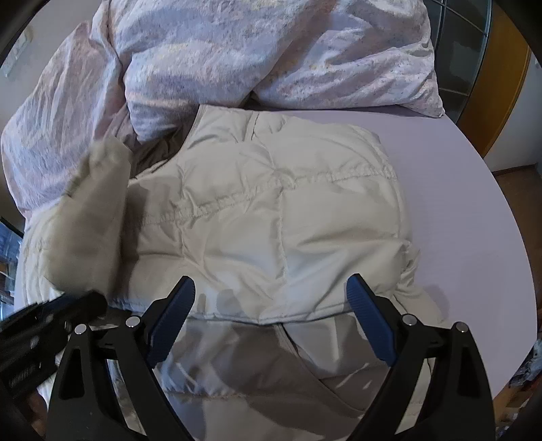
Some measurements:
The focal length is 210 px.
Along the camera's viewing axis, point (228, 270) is 17.2 centimetres out.
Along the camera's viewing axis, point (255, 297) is 15.5 centimetres out.
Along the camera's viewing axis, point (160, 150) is 27.4 centimetres out.
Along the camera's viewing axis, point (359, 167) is 17.4 centimetres out.
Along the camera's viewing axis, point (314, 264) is 14.3 centimetres out.
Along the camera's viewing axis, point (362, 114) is 29.4 centimetres out.
